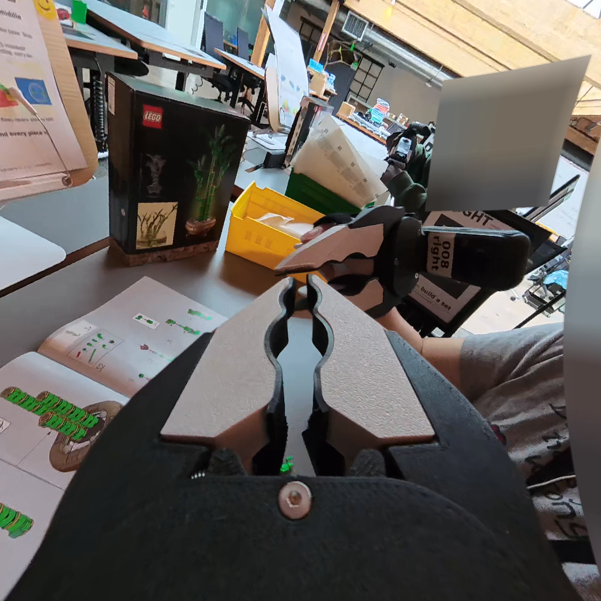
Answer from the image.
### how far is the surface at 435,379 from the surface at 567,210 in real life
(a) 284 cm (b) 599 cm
a

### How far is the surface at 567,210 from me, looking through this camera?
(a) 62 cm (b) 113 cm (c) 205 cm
c

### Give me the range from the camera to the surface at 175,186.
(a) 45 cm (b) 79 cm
a

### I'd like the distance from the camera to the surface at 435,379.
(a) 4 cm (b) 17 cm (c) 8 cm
c

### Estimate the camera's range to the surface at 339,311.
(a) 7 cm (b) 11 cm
b

